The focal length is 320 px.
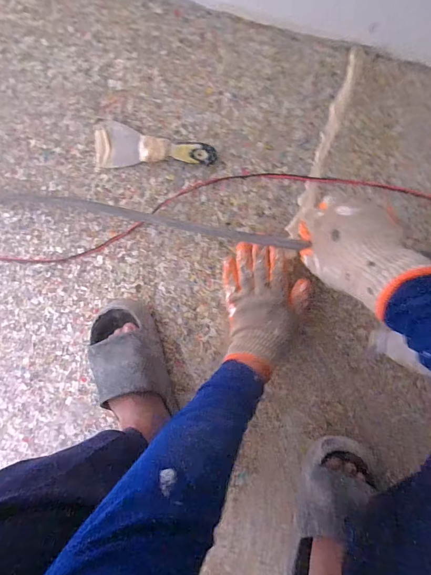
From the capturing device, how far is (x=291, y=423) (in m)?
0.527

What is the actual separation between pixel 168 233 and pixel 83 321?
21.5cm

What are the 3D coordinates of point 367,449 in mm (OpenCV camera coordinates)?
(230, 245, 484)

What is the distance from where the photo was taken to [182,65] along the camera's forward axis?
0.485 meters

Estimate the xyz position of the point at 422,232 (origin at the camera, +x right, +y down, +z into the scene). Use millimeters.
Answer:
(301, -81, 467)

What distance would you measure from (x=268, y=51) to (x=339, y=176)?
21.0 cm

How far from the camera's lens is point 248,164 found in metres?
0.489

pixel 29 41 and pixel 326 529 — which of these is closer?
pixel 326 529

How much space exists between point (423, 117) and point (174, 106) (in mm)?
360

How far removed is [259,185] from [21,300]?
17.76 inches

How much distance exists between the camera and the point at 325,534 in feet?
1.489

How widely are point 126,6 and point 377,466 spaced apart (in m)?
0.792

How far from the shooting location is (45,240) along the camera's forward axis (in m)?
0.547

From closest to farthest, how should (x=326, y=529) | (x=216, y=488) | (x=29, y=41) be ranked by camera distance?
(x=216, y=488) < (x=326, y=529) < (x=29, y=41)

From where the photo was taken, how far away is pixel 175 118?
1.630 ft

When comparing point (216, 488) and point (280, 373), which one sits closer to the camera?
point (216, 488)

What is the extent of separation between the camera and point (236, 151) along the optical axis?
19.30 inches

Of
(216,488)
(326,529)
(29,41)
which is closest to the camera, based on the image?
(216,488)

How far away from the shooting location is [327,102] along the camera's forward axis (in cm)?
46.4

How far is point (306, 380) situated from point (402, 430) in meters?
0.160

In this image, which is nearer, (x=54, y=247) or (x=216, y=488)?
(x=216, y=488)

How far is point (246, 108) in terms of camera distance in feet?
1.576

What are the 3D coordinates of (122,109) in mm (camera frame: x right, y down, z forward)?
(-146, -281, 504)
